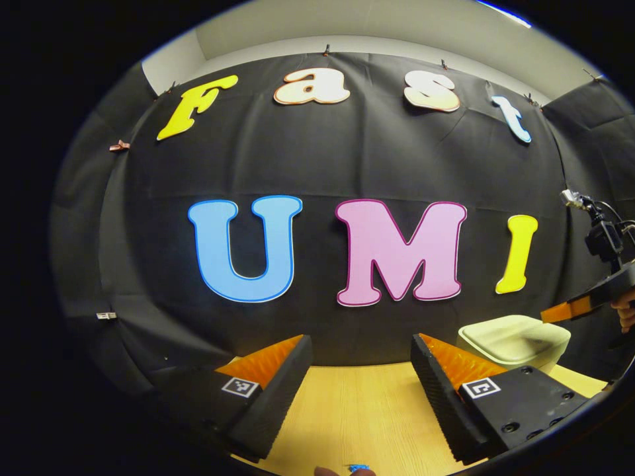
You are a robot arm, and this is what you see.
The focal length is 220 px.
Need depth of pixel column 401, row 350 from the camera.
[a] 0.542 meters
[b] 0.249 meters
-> a
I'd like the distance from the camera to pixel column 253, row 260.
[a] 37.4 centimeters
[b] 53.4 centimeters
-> b
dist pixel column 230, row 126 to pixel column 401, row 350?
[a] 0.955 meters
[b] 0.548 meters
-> a
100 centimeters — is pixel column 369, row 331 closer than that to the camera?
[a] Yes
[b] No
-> a
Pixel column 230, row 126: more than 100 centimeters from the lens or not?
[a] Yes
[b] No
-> b
